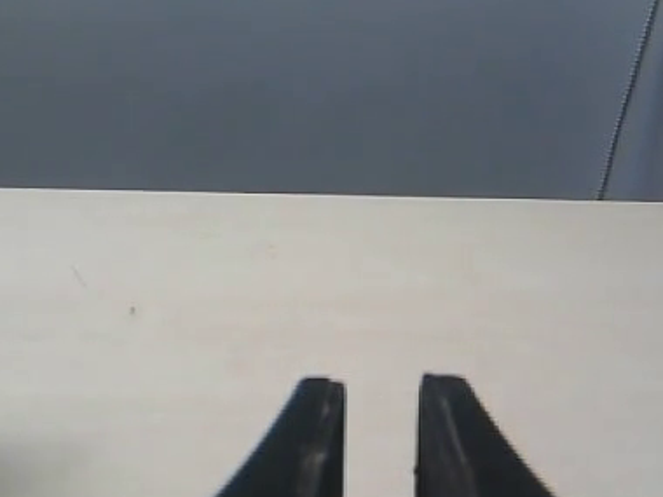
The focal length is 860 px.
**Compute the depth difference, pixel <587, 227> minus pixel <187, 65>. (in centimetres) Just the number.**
-25.3

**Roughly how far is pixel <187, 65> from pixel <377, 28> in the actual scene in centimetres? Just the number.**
20.9

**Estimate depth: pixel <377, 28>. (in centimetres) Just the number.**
93.2

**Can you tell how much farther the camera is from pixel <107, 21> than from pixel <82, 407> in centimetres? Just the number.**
44.9

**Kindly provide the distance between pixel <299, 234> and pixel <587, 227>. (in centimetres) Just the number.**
23.2

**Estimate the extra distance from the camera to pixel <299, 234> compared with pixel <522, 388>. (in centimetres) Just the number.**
15.3

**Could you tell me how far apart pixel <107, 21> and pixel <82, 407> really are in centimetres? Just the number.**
56.0

